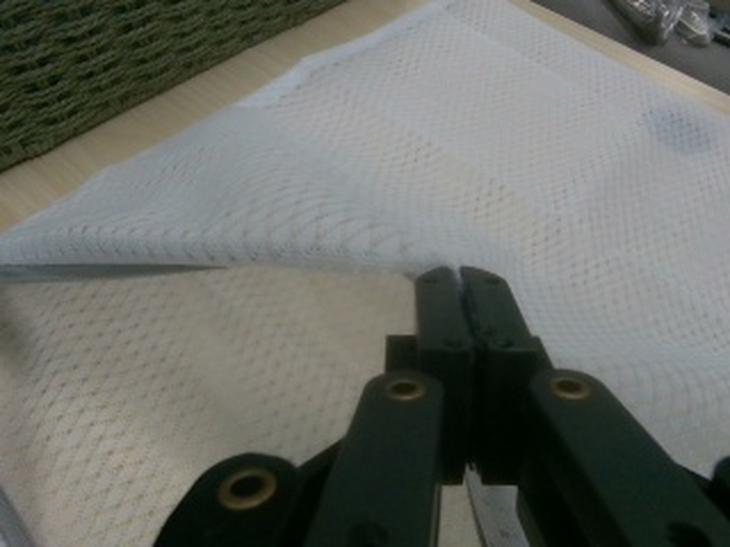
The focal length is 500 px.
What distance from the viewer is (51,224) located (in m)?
0.23

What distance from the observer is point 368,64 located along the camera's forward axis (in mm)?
328

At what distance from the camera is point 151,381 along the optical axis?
0.20 m

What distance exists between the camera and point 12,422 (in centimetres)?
19.1

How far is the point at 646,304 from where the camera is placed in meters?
0.23

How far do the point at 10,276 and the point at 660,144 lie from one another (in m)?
0.35

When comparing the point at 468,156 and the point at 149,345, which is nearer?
the point at 149,345

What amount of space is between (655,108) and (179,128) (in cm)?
30.6

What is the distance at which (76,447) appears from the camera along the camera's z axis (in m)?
0.19

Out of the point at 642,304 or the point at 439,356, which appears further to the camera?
the point at 642,304

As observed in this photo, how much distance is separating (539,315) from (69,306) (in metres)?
0.20

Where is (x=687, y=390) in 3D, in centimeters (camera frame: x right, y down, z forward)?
(12.3, 4.5, 17.7)

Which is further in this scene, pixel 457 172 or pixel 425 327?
pixel 457 172

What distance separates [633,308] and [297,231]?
0.17 meters

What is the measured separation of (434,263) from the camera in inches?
5.32

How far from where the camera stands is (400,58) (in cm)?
33.6

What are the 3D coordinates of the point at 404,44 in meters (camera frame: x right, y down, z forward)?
(0.029, -0.161, 0.345)

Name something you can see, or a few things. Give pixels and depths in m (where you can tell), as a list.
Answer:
- basket wall (65, 69): 0.258 m
- mesh (612, 206)
